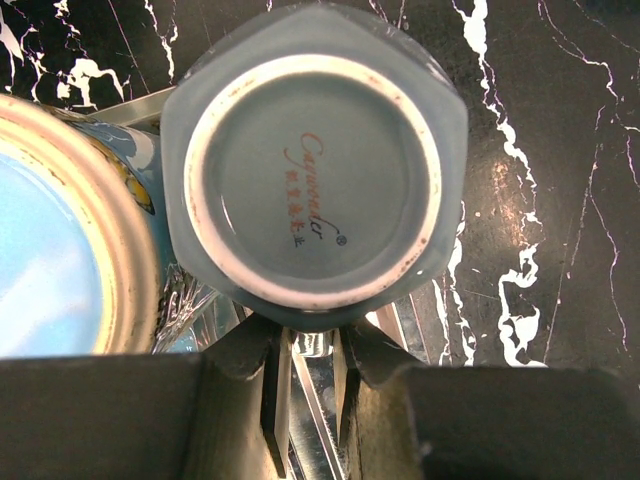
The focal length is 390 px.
the blue-glazed cup located at (x=60, y=260) lateral offset from jaws: Left: 54 mm
fingertips to the grey-blue mug located at (x=315, y=165): 84 mm
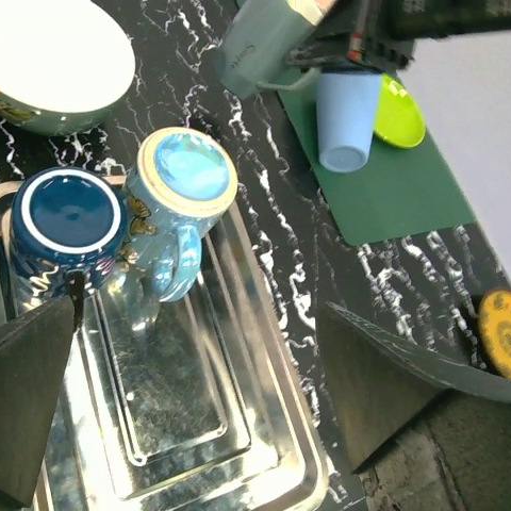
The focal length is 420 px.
the white bowl located at (x=42, y=54) lateral offset from jaws: Left: 145 mm
fingertips to the steel tray located at (x=312, y=468): 309 mm
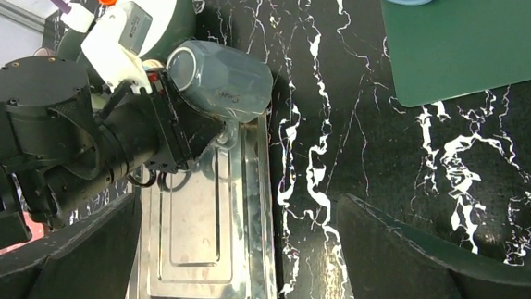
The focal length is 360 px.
the metal tray located at (x=211, y=271) lateral offset from jaws: Left: 37 mm
fingertips to the mug located at (x=220, y=81): 247 mm
